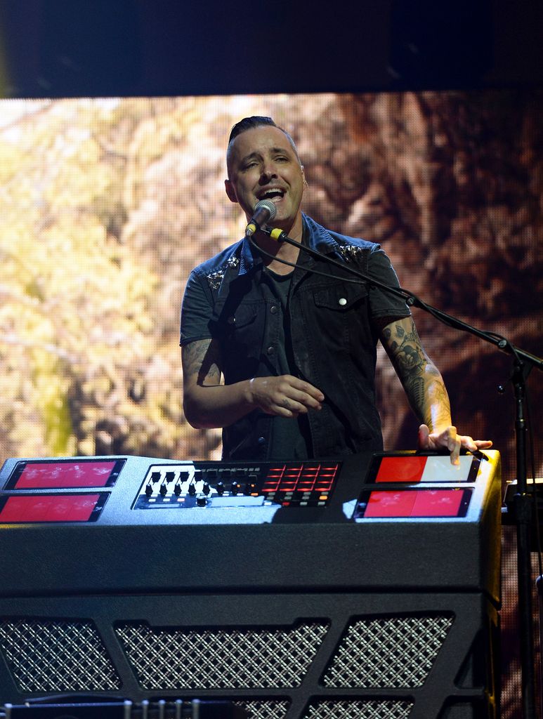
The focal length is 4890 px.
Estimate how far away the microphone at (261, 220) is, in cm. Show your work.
Edge pixels: (267, 199), (251, 236)
Actual size parallel to the image plane ≈ 7.0 cm
Apparent size = √((267 - 251)² + (236 - 199)²) = 40 px
Depth = focal length · actual size / apparent size = 4890 · 7.0 / 40 = 855.8 cm
